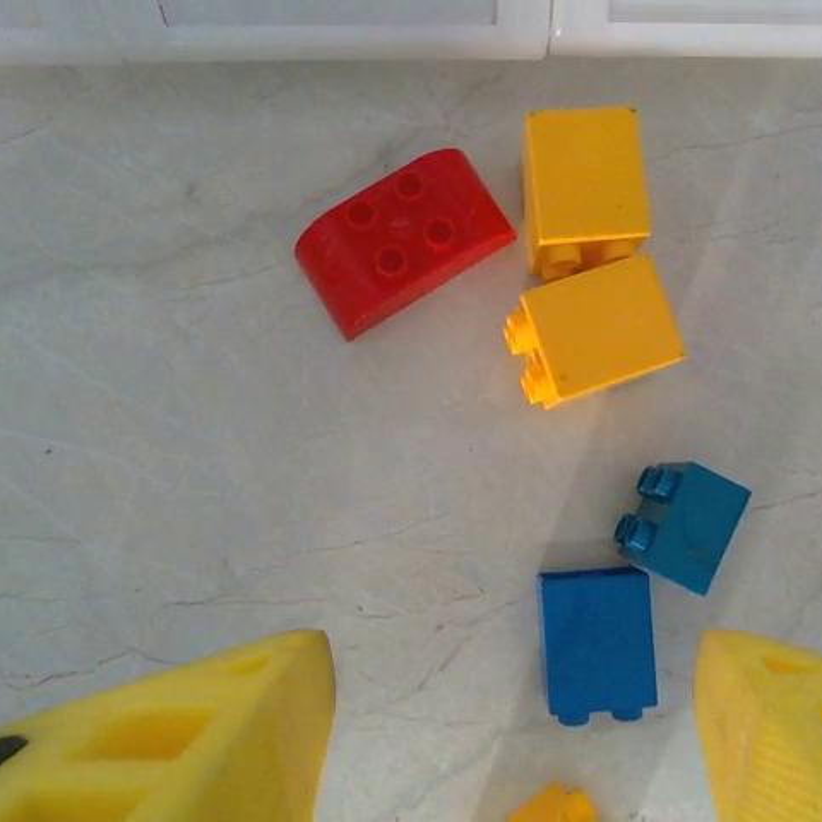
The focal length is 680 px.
If the items were numbered upward starting from the bottom of the picture, which of the red lego at [428, 221] or the blue brick at [596, 612] gets the smaller number? the blue brick
Does moving the yellow brick at [584, 196] leftward, as the camera sees it, eat into the gap between it and the red lego at [428, 221]? yes
If the robot exchanged the positions of the yellow brick at [584, 196] and the red lego at [428, 221], would the yellow brick at [584, 196] appear on the left or right of the red lego at [428, 221]? left
